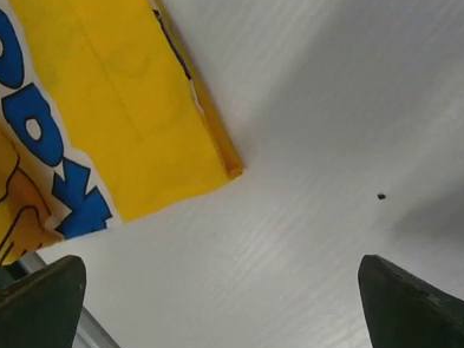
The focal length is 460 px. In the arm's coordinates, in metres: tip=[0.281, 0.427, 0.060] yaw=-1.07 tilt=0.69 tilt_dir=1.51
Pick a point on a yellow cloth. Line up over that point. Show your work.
Yellow cloth: pixel (32, 109)
Spot straight below the gripper: (273, 216)
Gap right in the picture ~ -0.152 m
Gap up in the picture ~ 0.009 m
Picture right, in the arm's axes = (cos(yaw), sin(yaw)) = (cos(-1.07), sin(-1.07)) = (0.480, -0.877)
Picture up, in the arm's axes = (-sin(yaw), cos(yaw)) = (0.877, 0.480)
Move = gap right * picture right + gap up * picture up = -0.152 * (0.480, -0.877) + 0.009 * (0.877, 0.480) = (-0.065, 0.138) m
New position = tip + move = (0.281, 0.427) + (-0.065, 0.138) = (0.216, 0.565) m
Length of the move = sqrt((-0.065)**2 + 0.138**2) = 0.153 m
Lined up to begin with (within 0.02 m)? 0.153 >= 0.02, so no
